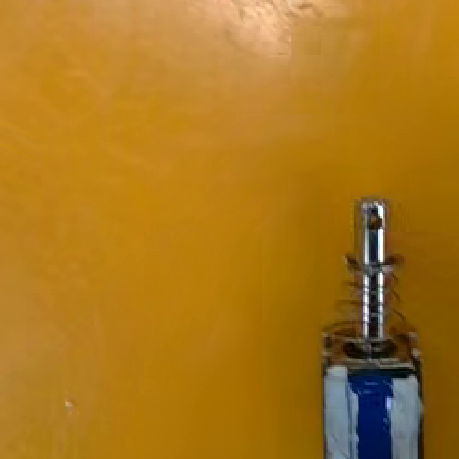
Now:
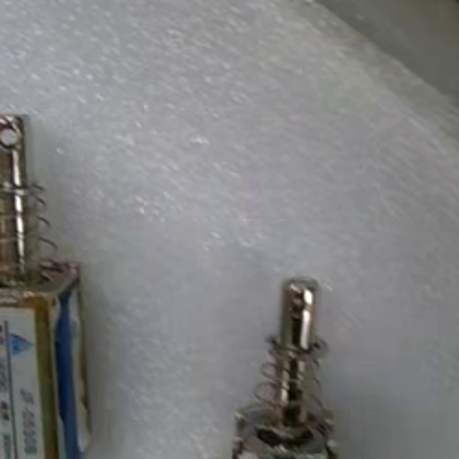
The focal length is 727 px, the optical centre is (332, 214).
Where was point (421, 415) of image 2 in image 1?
out of view
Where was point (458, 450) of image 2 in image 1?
out of view
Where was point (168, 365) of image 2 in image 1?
out of view
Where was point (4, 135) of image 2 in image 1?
out of view
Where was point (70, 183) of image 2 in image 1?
out of view
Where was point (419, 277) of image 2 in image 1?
out of view
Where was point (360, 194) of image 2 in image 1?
out of view
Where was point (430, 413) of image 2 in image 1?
out of view
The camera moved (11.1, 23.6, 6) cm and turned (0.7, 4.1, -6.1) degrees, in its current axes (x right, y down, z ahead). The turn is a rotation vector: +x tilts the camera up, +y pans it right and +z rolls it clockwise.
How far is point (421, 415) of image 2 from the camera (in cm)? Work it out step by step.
In image 1: out of view, so can't triangulate
Estimated depth ~ 12.0 cm
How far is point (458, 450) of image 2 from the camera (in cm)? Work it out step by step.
In image 1: out of view, so can't triangulate
Estimated depth ~ 12.1 cm
